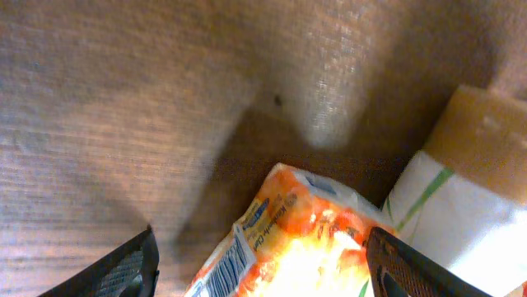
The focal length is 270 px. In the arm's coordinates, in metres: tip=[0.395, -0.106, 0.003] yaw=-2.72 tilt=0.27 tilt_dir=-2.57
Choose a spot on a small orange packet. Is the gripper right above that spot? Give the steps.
Small orange packet: at (290, 252)
Going straight down, the gripper lands at: (261, 243)
Offset right in the image ≈ 0.005 m
Offset up in the image ≈ 0.009 m (as if seen from straight overhead; perspective puts the point's pixel below the landing spot)
Image right, in the arm's axes = (cos(yaw), sin(yaw)) = (cos(-2.72), sin(-2.72)) = (-0.912, -0.409)
Image up, in the arm's axes = (-sin(yaw), cos(yaw)) = (0.409, -0.912)
Move = offset right × image right + offset up × image up = 0.005 × (-0.912, -0.409) + 0.009 × (0.409, -0.912) = (-0.001, -0.010) m
New position = tip + move = (0.395, -0.106) + (-0.001, -0.010) = (0.394, -0.116) m
Length of the move = √((-0.001)² + (-0.010)²) = 0.010 m
Lined up (within 0.02 m)? 0.010 < 0.02, so yes
